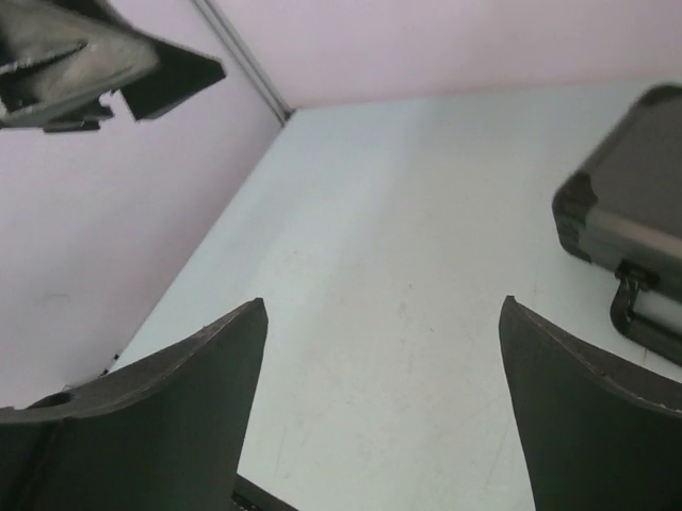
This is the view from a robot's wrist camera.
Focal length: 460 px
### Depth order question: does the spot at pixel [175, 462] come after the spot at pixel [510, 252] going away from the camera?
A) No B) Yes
A)

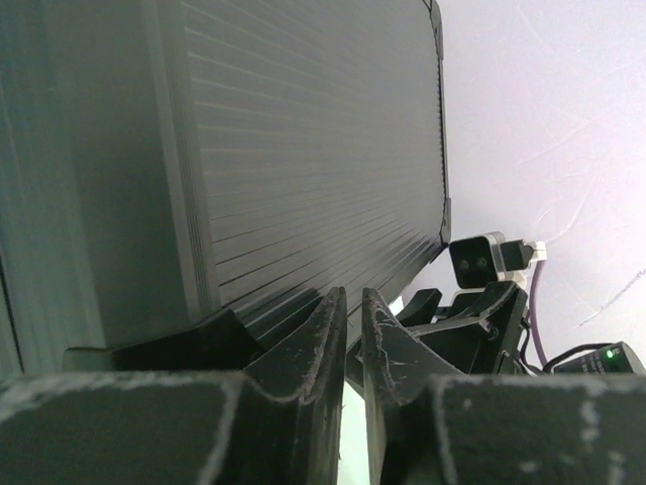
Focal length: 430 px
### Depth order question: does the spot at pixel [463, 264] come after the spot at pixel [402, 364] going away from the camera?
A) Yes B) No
A)

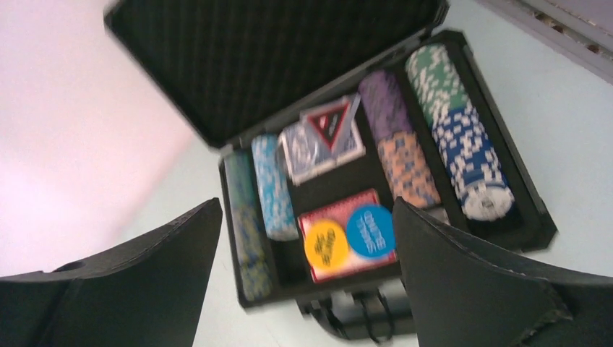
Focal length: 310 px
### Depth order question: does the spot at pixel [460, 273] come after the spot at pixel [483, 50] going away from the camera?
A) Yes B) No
B)

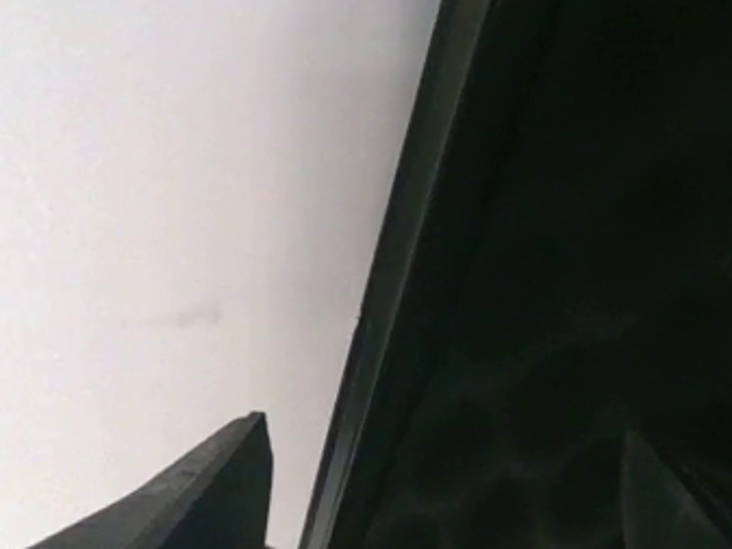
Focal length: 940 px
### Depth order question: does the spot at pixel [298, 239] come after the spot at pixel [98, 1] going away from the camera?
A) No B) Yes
B)

